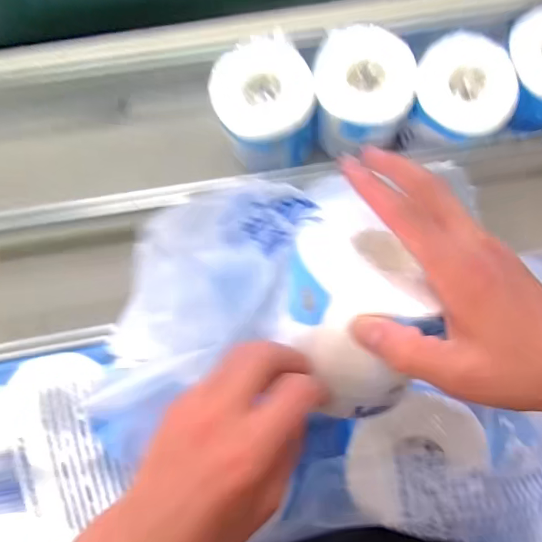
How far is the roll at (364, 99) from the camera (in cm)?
52.2
